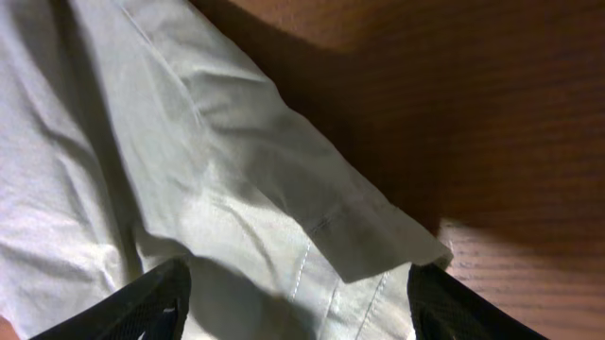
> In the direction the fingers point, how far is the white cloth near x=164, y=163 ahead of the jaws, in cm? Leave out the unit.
7.0
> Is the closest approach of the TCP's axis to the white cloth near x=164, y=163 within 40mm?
no
